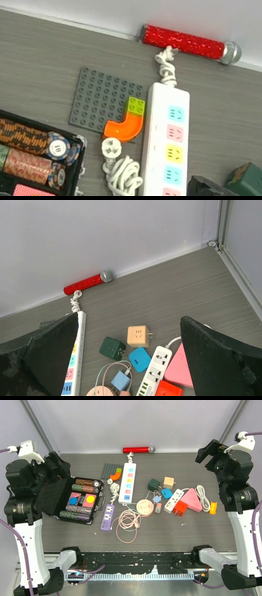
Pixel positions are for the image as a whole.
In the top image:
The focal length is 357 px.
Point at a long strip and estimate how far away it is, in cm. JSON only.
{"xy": [163, 160], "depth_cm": 62.8}
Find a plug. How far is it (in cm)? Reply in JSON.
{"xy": [112, 148], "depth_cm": 59.1}
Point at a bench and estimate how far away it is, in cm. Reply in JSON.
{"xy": [10, 44], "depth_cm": 67.4}
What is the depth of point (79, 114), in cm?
64.3
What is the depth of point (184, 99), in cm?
70.0
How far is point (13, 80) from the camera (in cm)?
64.4
